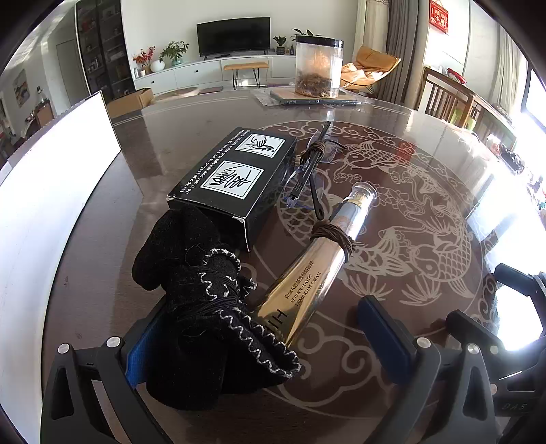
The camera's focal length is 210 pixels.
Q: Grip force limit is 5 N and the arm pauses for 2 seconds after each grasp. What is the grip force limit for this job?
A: The grip force limit is 5 N.
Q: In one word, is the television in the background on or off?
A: Off
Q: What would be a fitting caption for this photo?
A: A few small items gathered on a patterned dark tabletop in a bright room.
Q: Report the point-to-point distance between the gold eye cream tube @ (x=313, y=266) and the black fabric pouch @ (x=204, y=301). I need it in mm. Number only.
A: 60
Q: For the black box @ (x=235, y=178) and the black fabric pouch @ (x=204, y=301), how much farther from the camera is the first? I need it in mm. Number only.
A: 48
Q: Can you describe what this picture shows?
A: A black bundle of fabric, a black box with white labels, a tan and silver tube and a dark, spindly item sit on a dark patterned table, with black gripper parts in the foreground and a living space behind.
